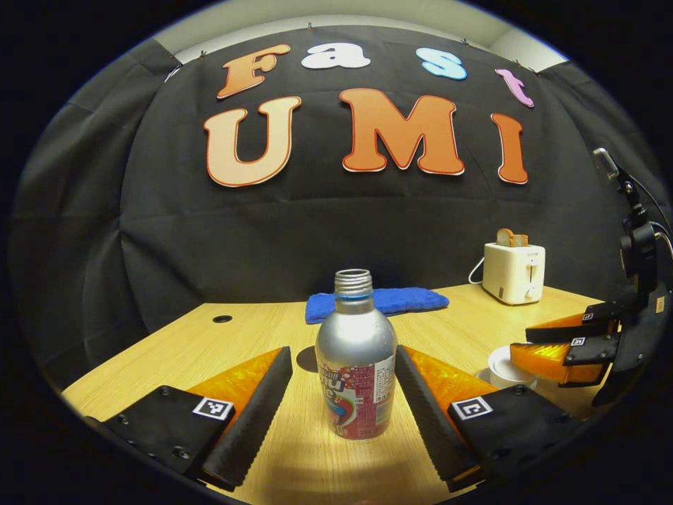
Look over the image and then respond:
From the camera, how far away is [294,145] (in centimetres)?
42.7

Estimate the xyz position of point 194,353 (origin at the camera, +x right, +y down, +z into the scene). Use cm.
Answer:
(-22.4, 17.9, 26.7)

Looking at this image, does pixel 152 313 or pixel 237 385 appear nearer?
pixel 237 385

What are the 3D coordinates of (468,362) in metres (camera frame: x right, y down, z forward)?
(0.166, 0.157, 0.214)

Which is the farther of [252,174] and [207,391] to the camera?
[252,174]

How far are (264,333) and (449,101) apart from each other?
760 millimetres

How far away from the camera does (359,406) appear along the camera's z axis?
11.2 centimetres

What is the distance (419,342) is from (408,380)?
20.5cm

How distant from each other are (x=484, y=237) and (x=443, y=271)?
0.549 ft

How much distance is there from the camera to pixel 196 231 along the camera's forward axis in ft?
1.487

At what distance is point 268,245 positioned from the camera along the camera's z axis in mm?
478

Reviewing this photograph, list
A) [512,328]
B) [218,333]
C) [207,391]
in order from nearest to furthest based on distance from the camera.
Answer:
[207,391]
[512,328]
[218,333]

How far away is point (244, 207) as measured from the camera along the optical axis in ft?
1.489

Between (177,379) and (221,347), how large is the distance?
0.359ft

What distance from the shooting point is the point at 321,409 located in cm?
17.0

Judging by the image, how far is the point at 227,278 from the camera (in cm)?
48.7

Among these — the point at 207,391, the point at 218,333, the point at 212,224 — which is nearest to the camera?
the point at 207,391

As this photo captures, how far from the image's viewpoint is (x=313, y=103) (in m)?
0.404

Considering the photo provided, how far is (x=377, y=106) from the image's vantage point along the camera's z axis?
16.15 inches

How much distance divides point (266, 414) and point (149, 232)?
1.924 ft

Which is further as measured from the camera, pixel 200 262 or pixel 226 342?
pixel 200 262

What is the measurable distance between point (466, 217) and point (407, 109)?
0.341m

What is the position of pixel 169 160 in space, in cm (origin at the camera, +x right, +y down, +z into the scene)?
(-42.8, -27.1, 40.9)
